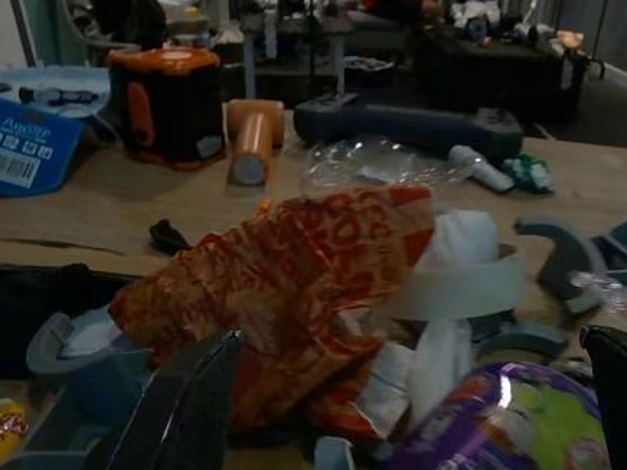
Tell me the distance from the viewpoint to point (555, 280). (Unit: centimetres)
31.4 centimetres

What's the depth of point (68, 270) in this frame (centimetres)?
29.5 centimetres

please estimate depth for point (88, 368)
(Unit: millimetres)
234 millimetres

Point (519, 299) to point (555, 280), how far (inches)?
1.8 inches

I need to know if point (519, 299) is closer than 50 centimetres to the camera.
yes

